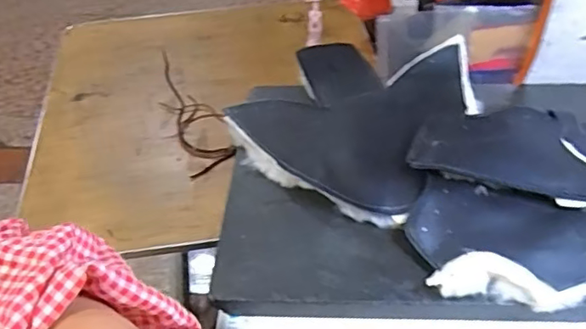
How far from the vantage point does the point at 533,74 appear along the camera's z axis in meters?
0.570

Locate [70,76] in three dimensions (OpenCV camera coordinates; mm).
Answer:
(-431, -170, 1088)

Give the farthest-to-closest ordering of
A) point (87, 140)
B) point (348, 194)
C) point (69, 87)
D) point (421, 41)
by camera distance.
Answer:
1. point (69, 87)
2. point (87, 140)
3. point (421, 41)
4. point (348, 194)

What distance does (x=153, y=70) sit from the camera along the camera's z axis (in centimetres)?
106.3

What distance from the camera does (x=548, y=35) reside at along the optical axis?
0.539 m

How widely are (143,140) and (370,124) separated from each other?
510mm

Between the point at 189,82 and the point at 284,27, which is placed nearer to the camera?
the point at 189,82

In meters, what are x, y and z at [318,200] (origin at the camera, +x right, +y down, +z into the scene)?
(0.022, 0.032, 0.494)

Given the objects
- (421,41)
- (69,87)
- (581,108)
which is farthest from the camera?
(69,87)

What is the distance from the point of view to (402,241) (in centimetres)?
45.8

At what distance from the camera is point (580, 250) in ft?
1.354

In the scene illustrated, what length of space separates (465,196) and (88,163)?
65.7 centimetres

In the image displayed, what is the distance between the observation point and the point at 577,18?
0.521 metres

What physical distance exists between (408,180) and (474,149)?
0.202ft

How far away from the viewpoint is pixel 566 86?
570mm

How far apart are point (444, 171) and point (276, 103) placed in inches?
7.45

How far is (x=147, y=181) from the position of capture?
0.873 metres

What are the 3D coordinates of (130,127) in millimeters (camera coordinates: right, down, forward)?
(-274, -62, 948)

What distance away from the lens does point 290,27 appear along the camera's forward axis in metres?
1.148

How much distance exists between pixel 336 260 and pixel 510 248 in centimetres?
13.3

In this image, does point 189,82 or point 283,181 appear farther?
point 189,82

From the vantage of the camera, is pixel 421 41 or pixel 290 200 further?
pixel 421 41

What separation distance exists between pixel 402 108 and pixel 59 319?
0.380 m
